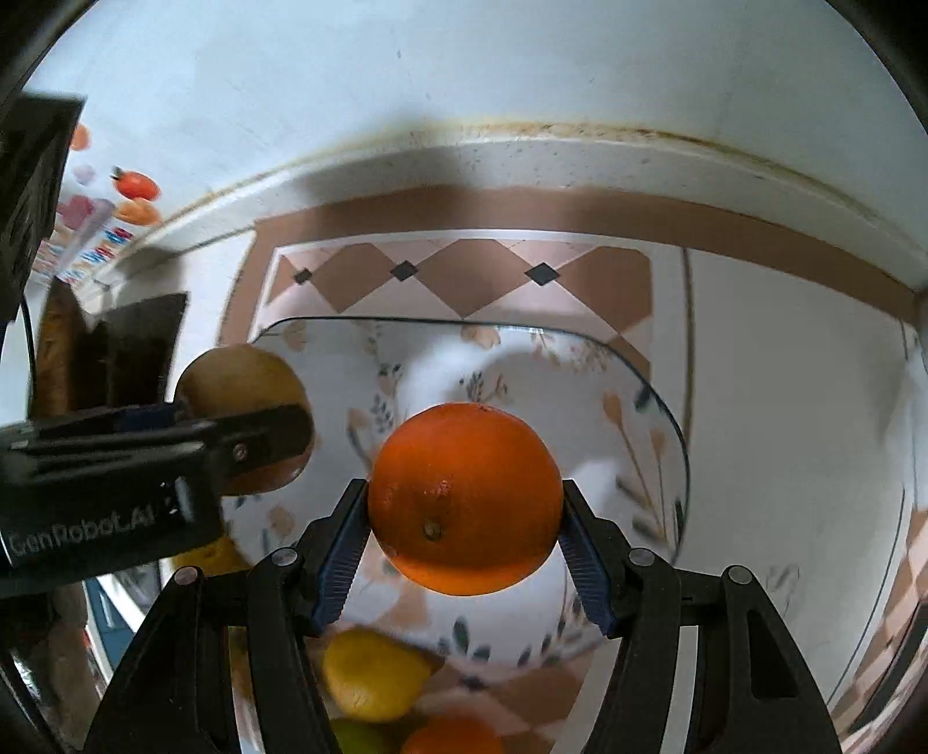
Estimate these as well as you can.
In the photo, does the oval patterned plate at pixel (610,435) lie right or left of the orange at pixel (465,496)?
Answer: right
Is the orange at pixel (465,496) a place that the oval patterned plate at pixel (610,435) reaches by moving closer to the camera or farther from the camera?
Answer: closer
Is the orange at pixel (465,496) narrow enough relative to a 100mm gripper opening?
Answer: yes
